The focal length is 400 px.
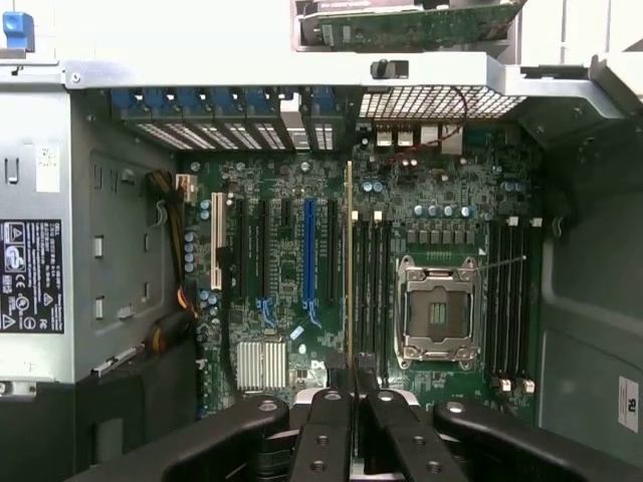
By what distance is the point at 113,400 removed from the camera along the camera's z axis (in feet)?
0.78

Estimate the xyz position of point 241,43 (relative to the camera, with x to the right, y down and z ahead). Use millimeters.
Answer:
(-74, -191, 370)

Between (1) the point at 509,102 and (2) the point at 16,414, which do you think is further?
(1) the point at 509,102

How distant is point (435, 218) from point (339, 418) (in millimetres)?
284

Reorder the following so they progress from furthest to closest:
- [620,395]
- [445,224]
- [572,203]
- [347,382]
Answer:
[445,224] > [572,203] > [620,395] > [347,382]

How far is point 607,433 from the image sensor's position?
26.7 cm

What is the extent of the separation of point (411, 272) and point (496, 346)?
0.10 m

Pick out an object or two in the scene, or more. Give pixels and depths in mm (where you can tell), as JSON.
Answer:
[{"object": "ram", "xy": [350, 262]}, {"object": "processor socket", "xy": [437, 311], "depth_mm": 355}]

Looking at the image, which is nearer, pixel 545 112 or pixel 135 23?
pixel 545 112

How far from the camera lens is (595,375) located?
280mm

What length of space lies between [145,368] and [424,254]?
242mm

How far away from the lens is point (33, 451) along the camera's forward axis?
0.22 m

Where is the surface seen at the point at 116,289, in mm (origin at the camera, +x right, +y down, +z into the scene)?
(-138, 30, 266)

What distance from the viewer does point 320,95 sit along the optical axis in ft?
0.77

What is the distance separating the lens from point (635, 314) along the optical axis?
245 mm

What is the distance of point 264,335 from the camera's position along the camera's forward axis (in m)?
0.36

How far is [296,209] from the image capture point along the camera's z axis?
0.36m

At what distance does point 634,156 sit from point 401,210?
0.17m
